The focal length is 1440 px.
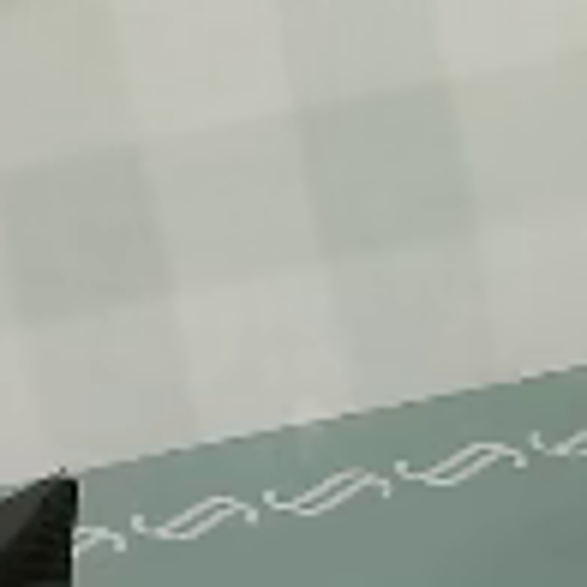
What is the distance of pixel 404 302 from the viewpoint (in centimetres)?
36.5

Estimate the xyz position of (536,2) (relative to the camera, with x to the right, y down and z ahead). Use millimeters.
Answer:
(60, -73, 357)

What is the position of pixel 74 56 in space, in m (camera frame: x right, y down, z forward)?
(-0.054, -0.059, 0.364)

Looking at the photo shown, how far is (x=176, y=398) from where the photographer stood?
1.214 ft

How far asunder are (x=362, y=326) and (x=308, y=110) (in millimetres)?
56

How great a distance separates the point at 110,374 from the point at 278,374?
0.140 ft

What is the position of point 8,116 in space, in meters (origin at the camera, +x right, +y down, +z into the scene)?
(-0.071, -0.044, 0.366)

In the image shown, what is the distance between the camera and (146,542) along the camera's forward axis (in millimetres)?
374

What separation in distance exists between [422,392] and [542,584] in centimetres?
5.9

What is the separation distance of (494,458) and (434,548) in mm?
28

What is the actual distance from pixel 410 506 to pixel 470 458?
0.065 ft

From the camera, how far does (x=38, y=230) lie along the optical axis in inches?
14.50

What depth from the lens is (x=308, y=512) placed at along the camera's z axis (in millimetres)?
371

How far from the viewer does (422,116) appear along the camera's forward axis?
0.361 meters

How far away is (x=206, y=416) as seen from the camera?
0.370 m

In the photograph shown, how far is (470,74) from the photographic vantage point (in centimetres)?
35.9

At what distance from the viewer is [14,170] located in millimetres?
367
